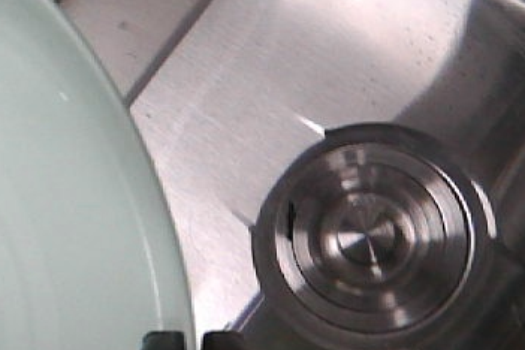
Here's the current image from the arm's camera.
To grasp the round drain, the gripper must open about 12 cm.
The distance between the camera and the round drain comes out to 44 cm.
